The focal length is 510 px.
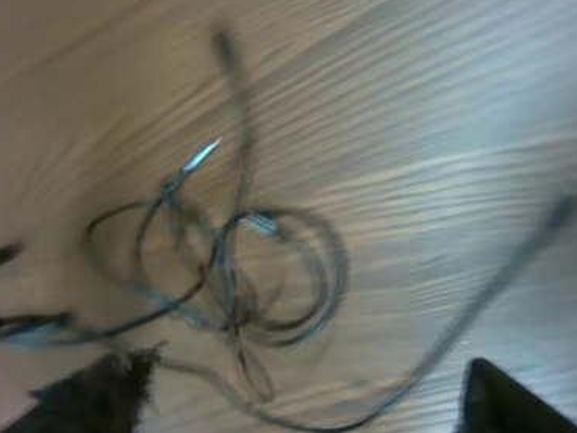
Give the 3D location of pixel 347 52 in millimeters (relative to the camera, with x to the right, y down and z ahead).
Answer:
(46, -126, 382)

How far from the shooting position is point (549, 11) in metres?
0.316

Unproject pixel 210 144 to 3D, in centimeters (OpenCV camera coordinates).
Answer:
(-6.9, -6.5, 45.5)

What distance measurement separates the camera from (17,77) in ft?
1.811

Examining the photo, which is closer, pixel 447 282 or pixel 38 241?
pixel 447 282

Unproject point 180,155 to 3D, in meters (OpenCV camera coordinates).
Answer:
(-0.099, -0.057, 0.471)

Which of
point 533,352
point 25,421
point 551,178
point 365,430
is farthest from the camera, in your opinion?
point 365,430

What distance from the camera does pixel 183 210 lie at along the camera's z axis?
48.1cm

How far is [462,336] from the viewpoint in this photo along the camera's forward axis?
0.384 m

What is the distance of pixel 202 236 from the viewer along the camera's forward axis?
0.477m

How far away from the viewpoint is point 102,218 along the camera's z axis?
0.531 metres

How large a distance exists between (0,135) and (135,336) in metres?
0.278

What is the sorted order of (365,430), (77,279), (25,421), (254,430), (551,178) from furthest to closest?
1. (77,279)
2. (254,430)
3. (365,430)
4. (551,178)
5. (25,421)

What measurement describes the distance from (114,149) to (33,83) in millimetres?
130

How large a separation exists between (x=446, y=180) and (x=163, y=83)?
26.8cm

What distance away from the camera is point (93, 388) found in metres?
0.078

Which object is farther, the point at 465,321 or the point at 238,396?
the point at 238,396

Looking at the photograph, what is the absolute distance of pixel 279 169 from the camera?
42.8 cm

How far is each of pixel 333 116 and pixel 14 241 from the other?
16.73 inches

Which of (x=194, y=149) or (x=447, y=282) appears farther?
(x=194, y=149)

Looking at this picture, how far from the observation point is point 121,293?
21.22 inches

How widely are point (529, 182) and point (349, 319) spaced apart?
17.8 cm

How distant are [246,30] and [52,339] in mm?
427
